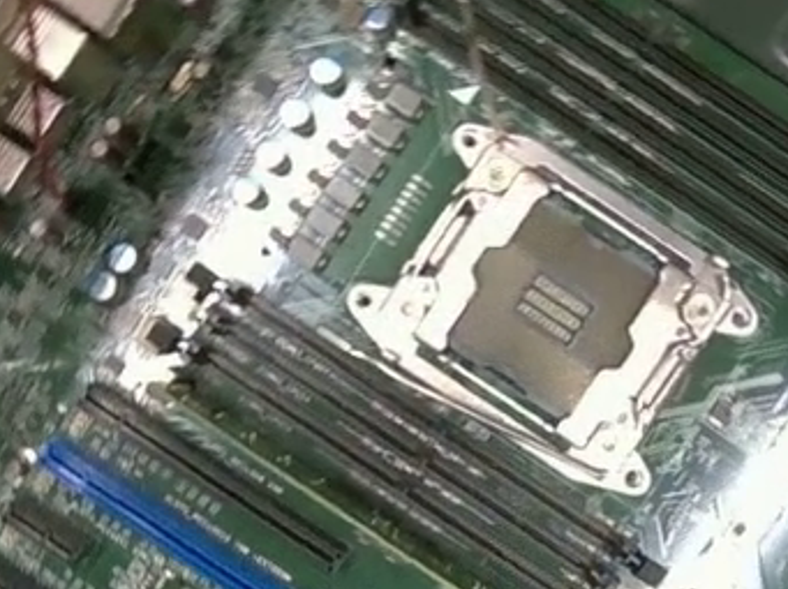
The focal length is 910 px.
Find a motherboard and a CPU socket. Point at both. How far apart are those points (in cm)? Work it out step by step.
Motherboard: at (421, 312), depth ≈ 26.4 cm
CPU socket: at (551, 312), depth ≈ 26.5 cm
Gap across the image ≈ 3.8 cm
Depth gap = 26.5 - 26.4 = 0.1 cm
Straight-line distance = sqrt(gap across the image^2 + depth gap^2) = sqrt(3.8^2 + 0.1^2) = 3.8 cm
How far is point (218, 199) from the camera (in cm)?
26.8
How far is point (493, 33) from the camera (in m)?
0.262
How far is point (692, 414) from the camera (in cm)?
26.5
